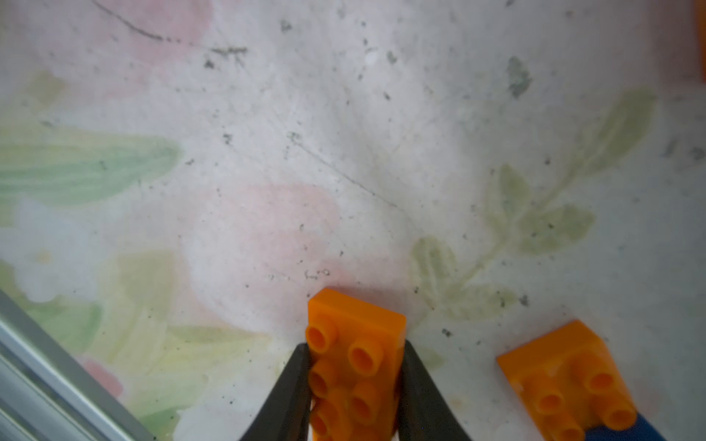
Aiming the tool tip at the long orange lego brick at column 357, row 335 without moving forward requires 0.00 metres right and 0.02 metres up.
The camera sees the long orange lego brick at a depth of 0.08 metres.
